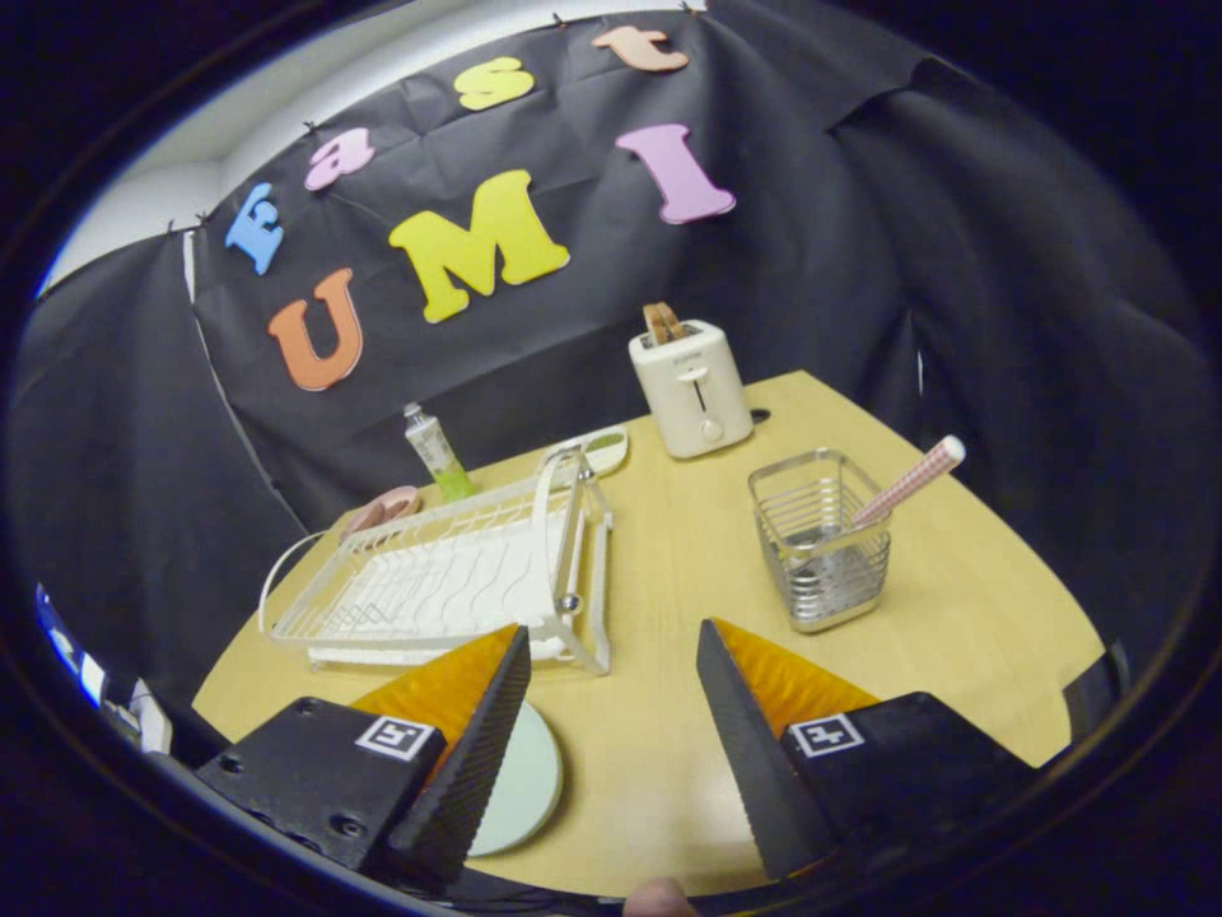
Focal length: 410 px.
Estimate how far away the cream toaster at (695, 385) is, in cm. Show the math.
Actual span ≈ 12.3 cm
Opposite edges: (647, 402), (737, 372)
Span in pixels = √((737 − 647)² + (402 − 372)²) = 95 px
Depth = focal length × actual span / span in pixels = 410 × 12.3 / 95 = 53.1 cm
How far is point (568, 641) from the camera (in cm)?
24.6
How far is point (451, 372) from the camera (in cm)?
82.5
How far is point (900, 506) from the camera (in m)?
0.308
